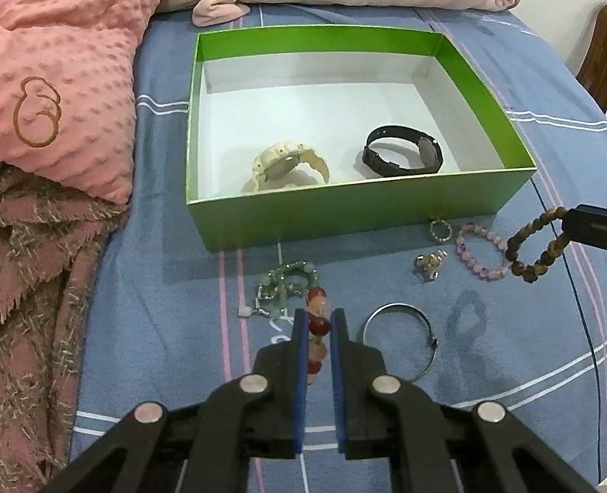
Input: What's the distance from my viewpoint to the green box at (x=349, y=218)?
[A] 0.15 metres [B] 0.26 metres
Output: [B]
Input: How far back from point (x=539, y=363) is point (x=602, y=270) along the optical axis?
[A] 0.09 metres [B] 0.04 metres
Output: [B]
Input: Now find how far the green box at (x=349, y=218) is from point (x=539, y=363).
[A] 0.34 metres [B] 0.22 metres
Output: [B]
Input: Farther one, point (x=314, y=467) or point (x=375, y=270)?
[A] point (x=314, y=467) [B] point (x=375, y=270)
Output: [B]
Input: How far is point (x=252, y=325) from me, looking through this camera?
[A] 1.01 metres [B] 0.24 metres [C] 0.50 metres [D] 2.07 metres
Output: [B]
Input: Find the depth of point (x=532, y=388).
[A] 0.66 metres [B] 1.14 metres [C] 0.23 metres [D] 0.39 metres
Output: [C]
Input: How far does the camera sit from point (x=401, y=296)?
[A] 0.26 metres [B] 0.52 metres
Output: [A]
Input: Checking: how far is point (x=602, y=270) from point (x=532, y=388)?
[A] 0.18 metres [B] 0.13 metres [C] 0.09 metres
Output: [A]
